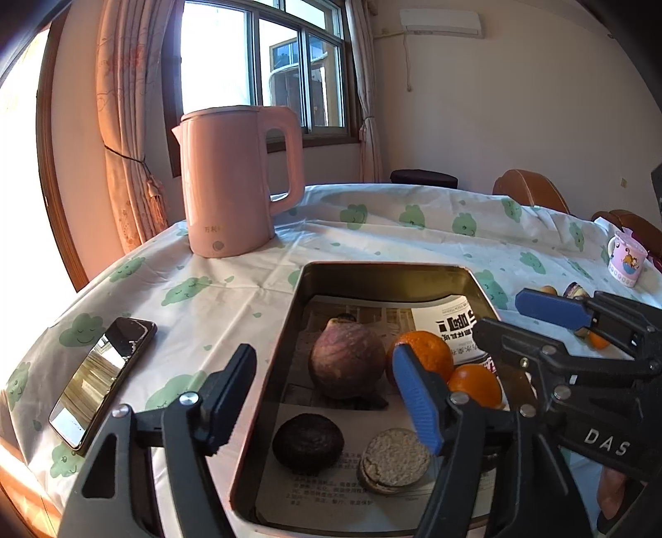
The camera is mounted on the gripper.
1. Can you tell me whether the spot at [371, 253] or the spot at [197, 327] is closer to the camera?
The spot at [197, 327].
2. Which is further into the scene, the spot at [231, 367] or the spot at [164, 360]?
The spot at [164, 360].
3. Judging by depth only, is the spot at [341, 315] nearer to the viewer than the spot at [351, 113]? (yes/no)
Yes.
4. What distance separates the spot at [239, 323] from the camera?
8.7 inches.
